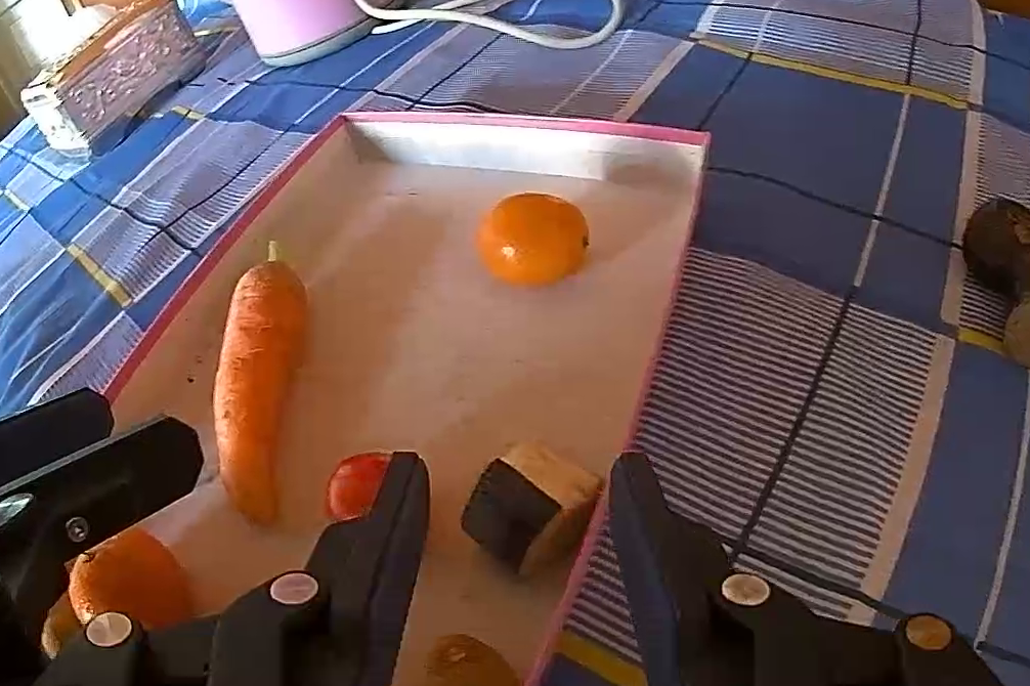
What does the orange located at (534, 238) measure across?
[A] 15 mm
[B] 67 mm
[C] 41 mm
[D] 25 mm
[C]
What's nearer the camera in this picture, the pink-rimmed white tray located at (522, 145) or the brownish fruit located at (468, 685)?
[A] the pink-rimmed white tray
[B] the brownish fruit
[B]
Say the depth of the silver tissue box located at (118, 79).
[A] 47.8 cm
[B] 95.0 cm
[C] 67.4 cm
[A]
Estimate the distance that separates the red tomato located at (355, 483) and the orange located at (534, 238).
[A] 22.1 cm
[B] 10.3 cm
[B]
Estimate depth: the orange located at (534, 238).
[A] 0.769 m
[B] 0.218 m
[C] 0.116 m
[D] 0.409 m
[B]
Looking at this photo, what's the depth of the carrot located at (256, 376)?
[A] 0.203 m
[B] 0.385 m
[A]
